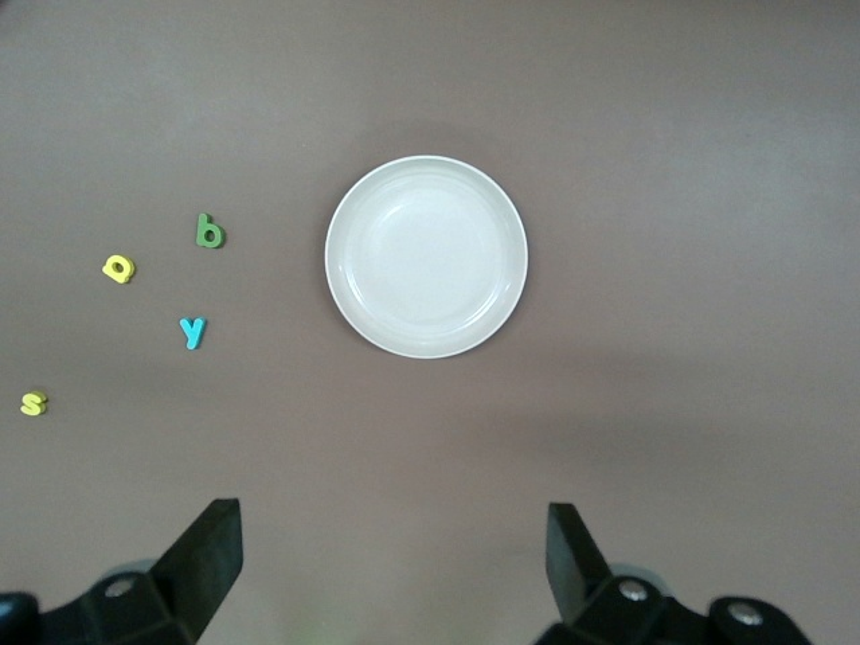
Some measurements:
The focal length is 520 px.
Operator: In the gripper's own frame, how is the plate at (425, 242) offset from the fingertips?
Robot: Right by 0.2in; up by 3.9in; forward by 14.8in
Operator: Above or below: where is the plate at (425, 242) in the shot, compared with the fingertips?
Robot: Above
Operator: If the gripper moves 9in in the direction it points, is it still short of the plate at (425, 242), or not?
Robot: Yep
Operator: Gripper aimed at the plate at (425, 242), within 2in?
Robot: Nope
